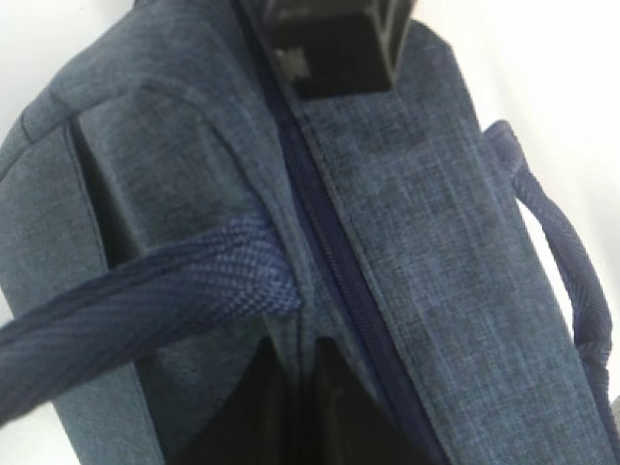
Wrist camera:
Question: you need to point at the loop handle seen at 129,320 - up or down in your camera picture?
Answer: up

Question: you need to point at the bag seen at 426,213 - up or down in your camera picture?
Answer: up

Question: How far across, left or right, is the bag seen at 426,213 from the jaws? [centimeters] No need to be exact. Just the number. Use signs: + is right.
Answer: +3

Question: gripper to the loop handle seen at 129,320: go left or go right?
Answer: left

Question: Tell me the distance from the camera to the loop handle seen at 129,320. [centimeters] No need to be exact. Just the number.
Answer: 10

